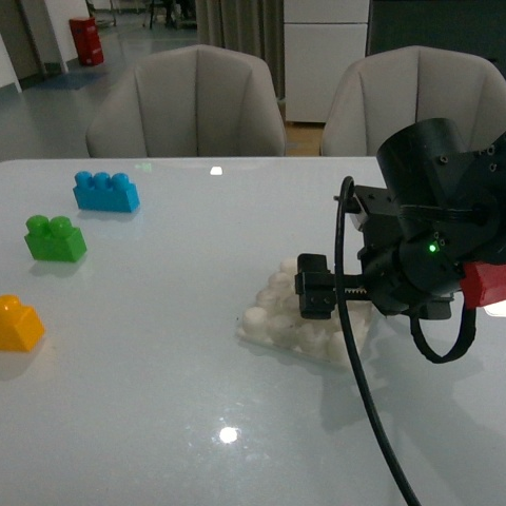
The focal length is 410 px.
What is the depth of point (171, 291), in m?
0.518
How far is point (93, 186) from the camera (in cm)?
65.0
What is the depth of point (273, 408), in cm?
37.3
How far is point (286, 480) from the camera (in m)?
0.320
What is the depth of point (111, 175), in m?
0.659
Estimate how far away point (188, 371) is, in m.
0.410
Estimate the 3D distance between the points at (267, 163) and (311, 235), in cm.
46.5
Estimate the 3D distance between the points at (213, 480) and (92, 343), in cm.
22.0
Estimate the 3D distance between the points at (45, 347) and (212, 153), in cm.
75.3
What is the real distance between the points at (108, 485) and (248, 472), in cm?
10.8
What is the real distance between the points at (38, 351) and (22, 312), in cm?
4.8
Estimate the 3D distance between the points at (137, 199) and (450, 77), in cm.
82.6
